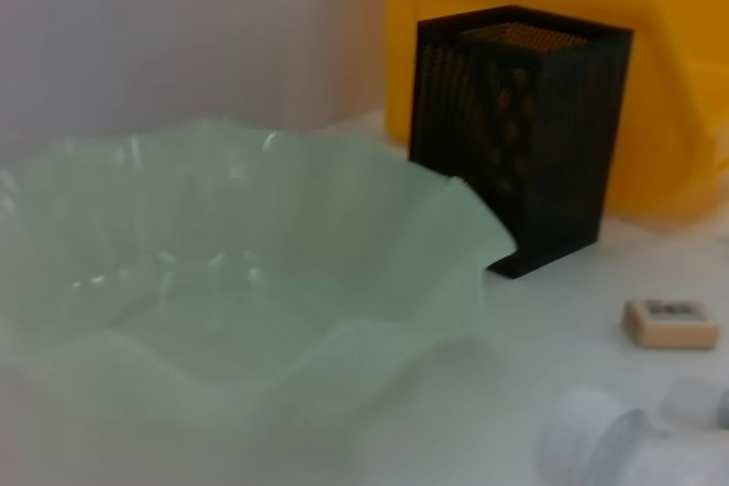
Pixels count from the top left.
Operator: How broad is the eraser? No need to be exact. Answer in a sentence.
Robot: The breadth of the eraser is about 2 cm.
Operator: Tell me how far into the scene the eraser sits, measured from the camera. No need to be exact. Answer in a sentence.
Robot: In this image, the depth of the eraser is roughly 38 cm.
